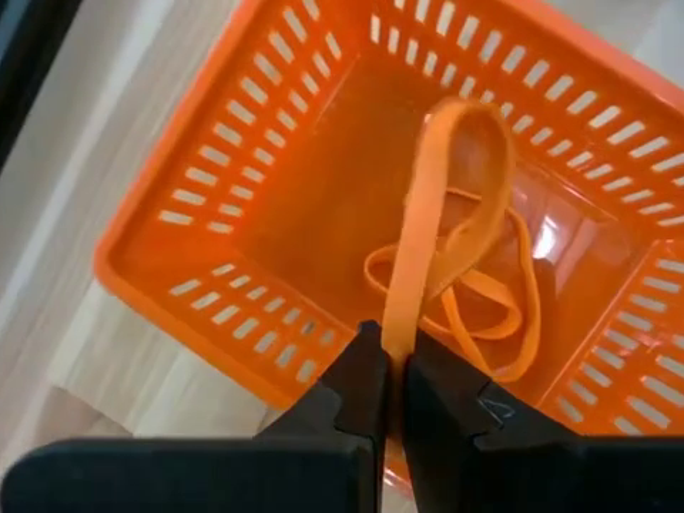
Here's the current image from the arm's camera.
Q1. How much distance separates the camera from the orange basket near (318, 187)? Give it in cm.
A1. 16.5 cm

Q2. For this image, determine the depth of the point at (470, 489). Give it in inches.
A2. 2.3 in

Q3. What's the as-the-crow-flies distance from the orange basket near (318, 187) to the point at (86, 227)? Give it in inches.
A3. 3.6 in

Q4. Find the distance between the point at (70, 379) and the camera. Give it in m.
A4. 0.181 m

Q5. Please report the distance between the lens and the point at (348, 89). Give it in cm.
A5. 16.1 cm

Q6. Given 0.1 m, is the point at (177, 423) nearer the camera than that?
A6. no

